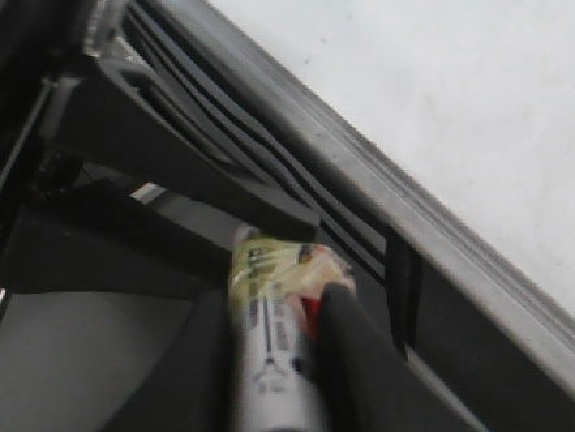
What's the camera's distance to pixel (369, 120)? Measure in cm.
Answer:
around 25.4 cm
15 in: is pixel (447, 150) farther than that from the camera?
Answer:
no
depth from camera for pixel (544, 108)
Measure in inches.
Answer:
around 8.1 in
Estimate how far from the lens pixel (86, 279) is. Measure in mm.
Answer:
around 158 mm
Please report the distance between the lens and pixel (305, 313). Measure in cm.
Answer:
around 11.6 cm
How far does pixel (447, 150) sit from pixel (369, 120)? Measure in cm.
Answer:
around 3.7 cm
